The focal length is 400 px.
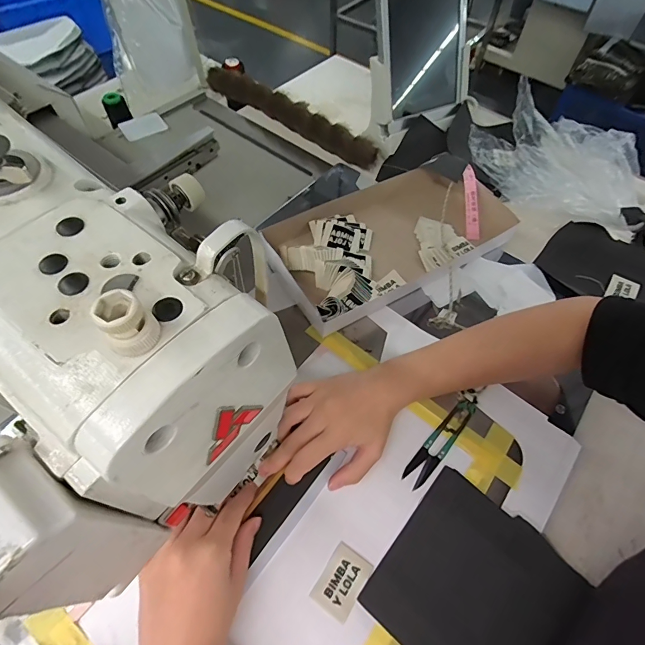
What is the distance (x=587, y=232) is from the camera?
0.576 metres

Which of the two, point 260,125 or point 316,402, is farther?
point 260,125

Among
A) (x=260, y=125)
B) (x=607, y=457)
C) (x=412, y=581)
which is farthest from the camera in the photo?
(x=260, y=125)

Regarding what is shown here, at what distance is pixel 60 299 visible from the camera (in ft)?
0.585

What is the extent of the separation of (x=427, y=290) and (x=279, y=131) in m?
0.393

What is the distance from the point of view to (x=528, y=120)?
600mm

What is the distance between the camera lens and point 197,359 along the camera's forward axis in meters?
0.168

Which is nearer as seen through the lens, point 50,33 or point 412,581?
point 412,581

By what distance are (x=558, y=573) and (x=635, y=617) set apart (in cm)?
12.3

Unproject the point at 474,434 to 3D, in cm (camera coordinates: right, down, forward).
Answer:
(15.7, 11.5, 40.9)

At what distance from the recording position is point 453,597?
1.140 feet

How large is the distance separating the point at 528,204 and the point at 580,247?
0.116 metres

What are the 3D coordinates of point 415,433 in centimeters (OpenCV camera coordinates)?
(9.6, 11.3, 40.9)

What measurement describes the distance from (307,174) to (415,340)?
32.6 centimetres

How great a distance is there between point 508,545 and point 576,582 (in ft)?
0.210

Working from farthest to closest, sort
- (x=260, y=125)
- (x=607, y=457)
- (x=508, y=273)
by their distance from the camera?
(x=260, y=125)
(x=508, y=273)
(x=607, y=457)

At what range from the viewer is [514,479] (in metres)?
0.390

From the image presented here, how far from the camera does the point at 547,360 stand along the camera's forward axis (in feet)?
1.242

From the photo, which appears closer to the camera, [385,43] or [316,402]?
[316,402]

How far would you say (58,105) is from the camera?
58.2cm

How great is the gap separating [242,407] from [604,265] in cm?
61.2

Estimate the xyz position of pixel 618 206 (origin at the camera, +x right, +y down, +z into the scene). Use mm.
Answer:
(423, -166, 554)

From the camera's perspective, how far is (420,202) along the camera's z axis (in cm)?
55.5
